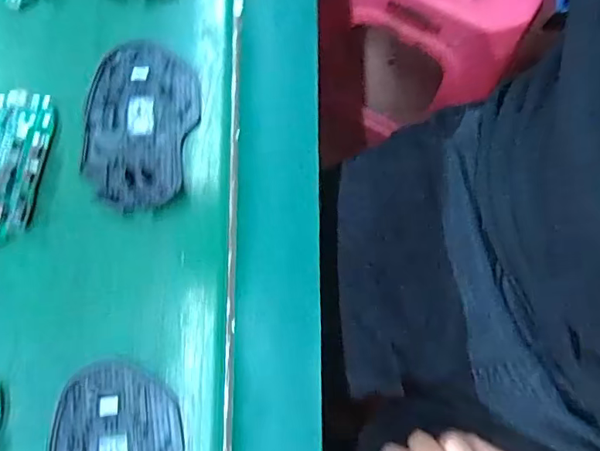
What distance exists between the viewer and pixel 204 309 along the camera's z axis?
0.918ft

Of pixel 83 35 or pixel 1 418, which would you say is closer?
pixel 1 418

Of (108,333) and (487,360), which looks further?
(487,360)

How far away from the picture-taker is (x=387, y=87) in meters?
1.200

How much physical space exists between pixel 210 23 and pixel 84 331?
0.219 meters

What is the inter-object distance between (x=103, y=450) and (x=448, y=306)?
0.265m

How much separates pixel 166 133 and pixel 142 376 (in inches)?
5.95

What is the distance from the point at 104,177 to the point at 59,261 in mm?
59

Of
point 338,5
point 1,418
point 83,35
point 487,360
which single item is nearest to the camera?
point 1,418

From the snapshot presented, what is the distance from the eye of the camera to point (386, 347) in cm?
39.5

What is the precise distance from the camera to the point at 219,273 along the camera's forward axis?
0.288 m

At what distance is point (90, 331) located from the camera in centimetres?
26.7

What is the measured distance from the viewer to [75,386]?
258 mm

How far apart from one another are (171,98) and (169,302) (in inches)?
5.25

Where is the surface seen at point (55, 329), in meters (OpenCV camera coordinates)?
(-0.146, 0.062, 0.267)

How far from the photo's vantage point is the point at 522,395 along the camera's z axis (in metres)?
0.338

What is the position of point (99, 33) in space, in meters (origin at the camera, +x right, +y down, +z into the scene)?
(-0.139, -0.132, 0.322)

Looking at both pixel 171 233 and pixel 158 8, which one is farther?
pixel 158 8

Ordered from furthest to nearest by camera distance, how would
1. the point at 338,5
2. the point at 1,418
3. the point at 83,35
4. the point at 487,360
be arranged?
the point at 338,5 → the point at 487,360 → the point at 83,35 → the point at 1,418

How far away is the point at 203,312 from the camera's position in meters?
0.279

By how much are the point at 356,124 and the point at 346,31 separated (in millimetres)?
158

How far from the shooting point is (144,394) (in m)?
0.260

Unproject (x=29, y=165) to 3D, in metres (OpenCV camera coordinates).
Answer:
(-0.171, -0.037, 0.289)
